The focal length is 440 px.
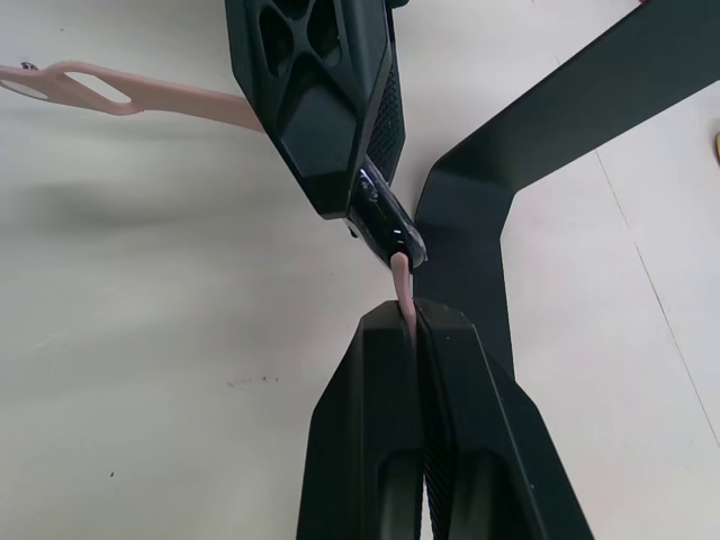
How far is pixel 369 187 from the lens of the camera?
9.1cm

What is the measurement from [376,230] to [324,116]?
0.082 feet

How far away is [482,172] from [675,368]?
184 millimetres

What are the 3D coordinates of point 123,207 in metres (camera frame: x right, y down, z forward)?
(-0.082, -0.022, 0.156)

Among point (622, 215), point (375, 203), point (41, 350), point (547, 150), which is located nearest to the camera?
point (375, 203)

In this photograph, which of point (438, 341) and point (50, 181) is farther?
point (50, 181)

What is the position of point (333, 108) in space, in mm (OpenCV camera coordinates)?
(-4, -29, 80)

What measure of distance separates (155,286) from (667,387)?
0.29m

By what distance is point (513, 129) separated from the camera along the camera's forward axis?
7.46 inches

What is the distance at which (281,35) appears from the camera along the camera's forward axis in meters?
0.08

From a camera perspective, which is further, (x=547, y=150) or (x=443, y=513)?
(x=547, y=150)

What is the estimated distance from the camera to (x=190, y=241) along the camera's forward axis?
0.532ft

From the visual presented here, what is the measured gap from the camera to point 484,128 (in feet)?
0.63

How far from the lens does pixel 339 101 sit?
0.08 metres

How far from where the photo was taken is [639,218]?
0.31 m

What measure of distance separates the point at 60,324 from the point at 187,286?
3.9 centimetres

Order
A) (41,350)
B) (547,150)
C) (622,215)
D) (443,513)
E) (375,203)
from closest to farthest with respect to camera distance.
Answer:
(443,513)
(375,203)
(41,350)
(547,150)
(622,215)

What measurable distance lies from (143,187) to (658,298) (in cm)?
30.9

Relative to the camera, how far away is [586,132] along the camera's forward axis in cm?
18.4

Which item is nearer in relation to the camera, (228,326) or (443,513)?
(443,513)

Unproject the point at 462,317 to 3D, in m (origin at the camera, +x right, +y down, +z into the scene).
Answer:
(0.019, 0.009, 0.079)

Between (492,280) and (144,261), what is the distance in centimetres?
15.4

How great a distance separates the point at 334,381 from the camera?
7.0 cm
